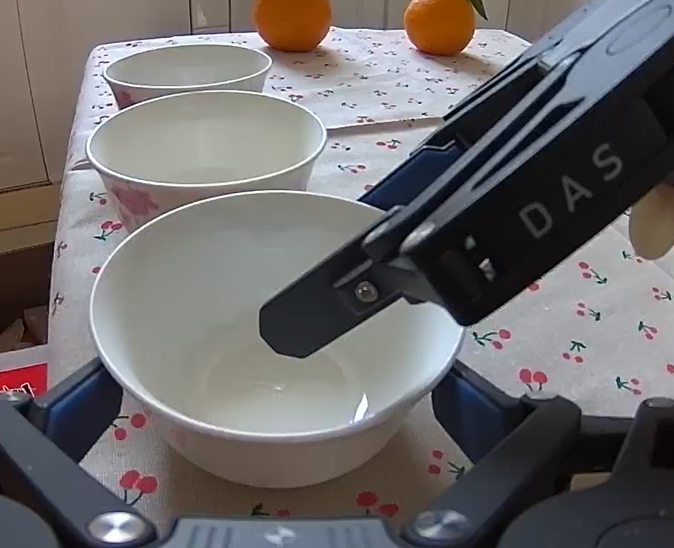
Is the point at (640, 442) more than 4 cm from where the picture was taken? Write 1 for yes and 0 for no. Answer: 1
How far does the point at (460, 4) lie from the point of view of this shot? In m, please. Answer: From the viewpoint of this photo, the point at (460, 4) is 0.540 m away.
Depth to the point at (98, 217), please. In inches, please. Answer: The point at (98, 217) sits 11.0 in from the camera.
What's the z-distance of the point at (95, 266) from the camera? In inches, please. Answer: The point at (95, 266) sits 9.8 in from the camera.
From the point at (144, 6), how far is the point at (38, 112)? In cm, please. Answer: The distance from the point at (144, 6) to the point at (38, 112) is 33.5 cm.
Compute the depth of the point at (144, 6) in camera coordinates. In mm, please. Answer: In this image, the depth of the point at (144, 6) is roughly 1015 mm.
